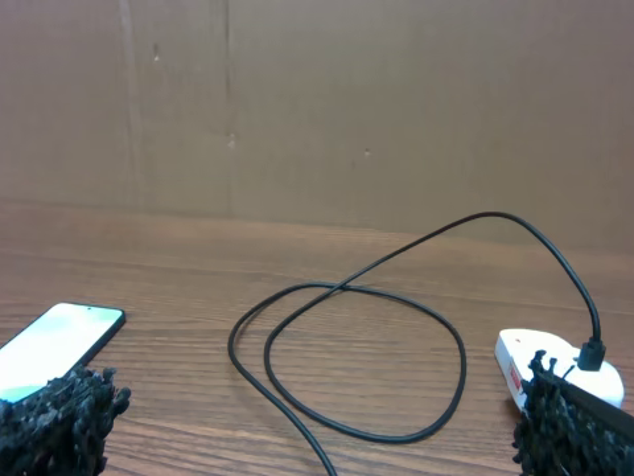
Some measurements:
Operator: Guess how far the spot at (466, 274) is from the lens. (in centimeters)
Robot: about 52.7 cm
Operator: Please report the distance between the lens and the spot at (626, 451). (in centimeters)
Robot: about 6.5 cm
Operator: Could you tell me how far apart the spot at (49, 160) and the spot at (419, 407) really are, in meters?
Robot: about 0.638 m
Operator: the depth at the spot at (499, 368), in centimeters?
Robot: about 38.0 cm
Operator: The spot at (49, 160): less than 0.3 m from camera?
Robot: no
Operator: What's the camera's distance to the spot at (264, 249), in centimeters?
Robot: about 56.7 cm
